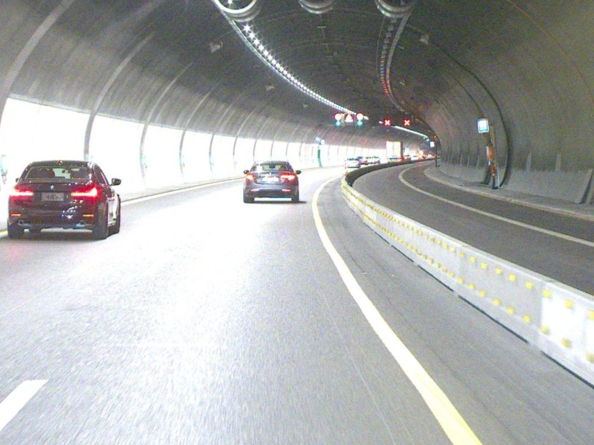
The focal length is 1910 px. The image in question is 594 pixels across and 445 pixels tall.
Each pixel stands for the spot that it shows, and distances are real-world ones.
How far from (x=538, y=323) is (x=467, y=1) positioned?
5331 centimetres

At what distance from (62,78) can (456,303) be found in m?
35.0

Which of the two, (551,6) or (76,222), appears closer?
(76,222)

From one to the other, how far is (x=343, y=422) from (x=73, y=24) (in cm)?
3929

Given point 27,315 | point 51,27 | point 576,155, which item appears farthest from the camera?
point 576,155

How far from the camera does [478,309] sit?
19.5 m

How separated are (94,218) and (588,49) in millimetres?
26383

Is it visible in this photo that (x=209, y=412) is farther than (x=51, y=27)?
No

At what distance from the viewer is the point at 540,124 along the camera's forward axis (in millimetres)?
79557

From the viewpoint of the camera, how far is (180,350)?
1524 cm

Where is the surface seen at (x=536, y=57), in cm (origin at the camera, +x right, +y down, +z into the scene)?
(856, -588, 6856)

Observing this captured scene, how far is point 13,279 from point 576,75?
134 ft

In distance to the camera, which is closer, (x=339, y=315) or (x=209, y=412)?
(x=209, y=412)

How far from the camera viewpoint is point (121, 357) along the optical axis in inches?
575

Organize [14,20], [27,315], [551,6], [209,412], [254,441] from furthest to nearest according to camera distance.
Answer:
[551,6], [14,20], [27,315], [209,412], [254,441]

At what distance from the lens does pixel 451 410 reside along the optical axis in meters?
11.7

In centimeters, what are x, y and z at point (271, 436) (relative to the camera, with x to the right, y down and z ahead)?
(-14, 115, 1040)

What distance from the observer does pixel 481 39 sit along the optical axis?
3046 inches

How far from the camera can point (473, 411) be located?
457 inches

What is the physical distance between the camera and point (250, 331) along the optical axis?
16.8m

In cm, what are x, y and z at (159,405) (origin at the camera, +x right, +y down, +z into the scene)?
(-85, 112, 1175)

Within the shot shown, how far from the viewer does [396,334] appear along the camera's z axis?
16.5 meters

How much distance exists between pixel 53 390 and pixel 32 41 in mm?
34077
